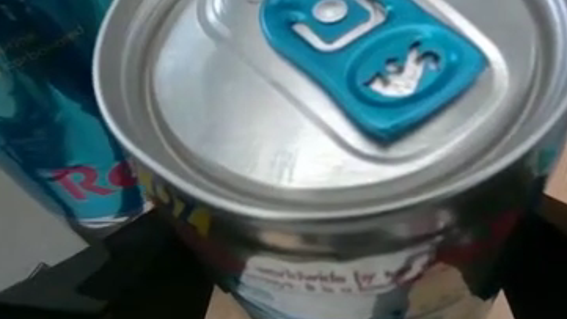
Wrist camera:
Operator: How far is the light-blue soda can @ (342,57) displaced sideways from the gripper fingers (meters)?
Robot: Left: 0.005 m
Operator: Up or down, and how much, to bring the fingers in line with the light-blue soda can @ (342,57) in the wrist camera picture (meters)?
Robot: Up: 0.039 m
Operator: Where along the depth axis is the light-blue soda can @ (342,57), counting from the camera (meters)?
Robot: Roughly 0.065 m
